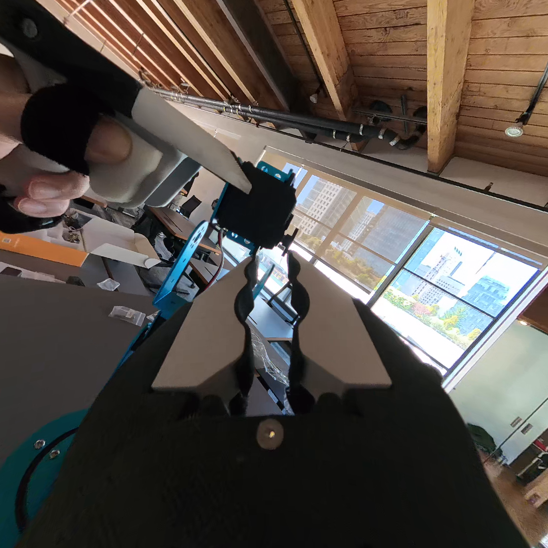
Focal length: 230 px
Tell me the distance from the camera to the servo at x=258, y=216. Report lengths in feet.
0.5
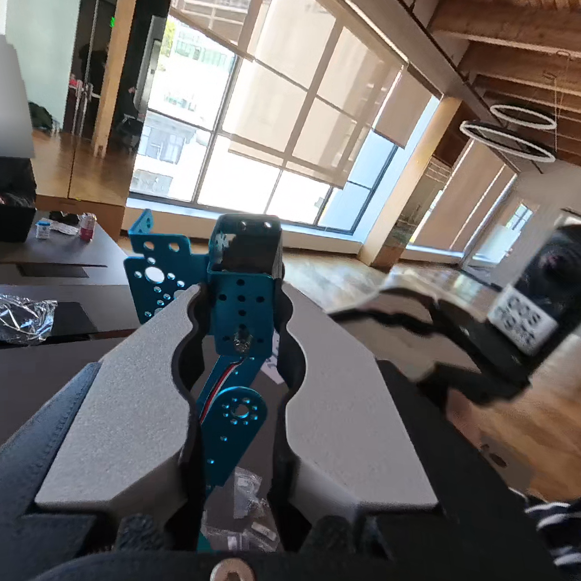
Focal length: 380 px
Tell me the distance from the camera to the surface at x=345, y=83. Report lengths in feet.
16.7
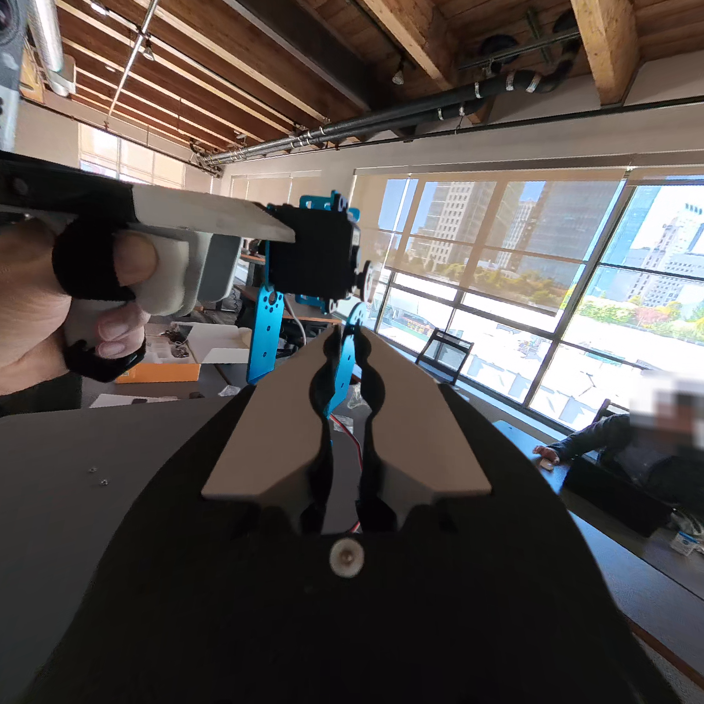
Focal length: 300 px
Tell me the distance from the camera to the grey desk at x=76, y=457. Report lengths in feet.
1.2
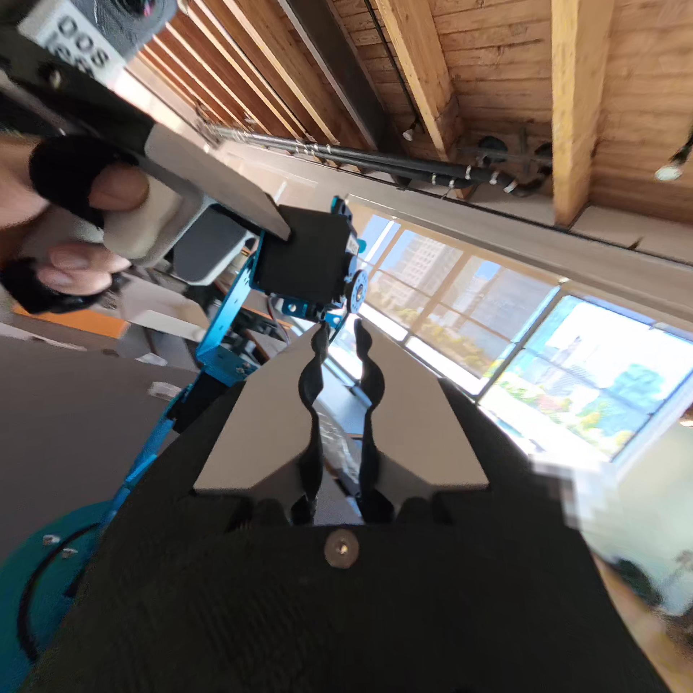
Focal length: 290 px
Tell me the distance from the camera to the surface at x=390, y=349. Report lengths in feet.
0.4
